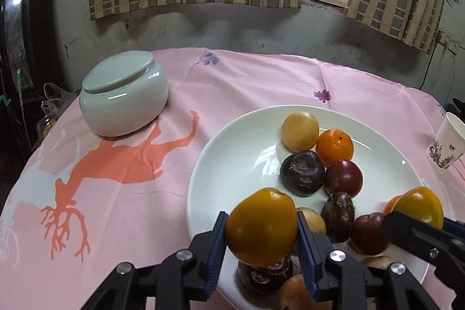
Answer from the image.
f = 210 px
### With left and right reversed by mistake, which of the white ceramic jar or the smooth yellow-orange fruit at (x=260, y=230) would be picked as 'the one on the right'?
the white ceramic jar

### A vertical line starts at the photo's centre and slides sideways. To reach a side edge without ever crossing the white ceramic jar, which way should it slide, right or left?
right

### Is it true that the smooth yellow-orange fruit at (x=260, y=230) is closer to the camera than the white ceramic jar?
yes

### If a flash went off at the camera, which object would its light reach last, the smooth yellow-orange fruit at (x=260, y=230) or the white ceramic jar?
the white ceramic jar

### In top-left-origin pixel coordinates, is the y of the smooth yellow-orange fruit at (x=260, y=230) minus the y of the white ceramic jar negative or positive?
positive

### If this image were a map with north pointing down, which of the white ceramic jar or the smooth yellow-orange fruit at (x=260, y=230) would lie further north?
the smooth yellow-orange fruit

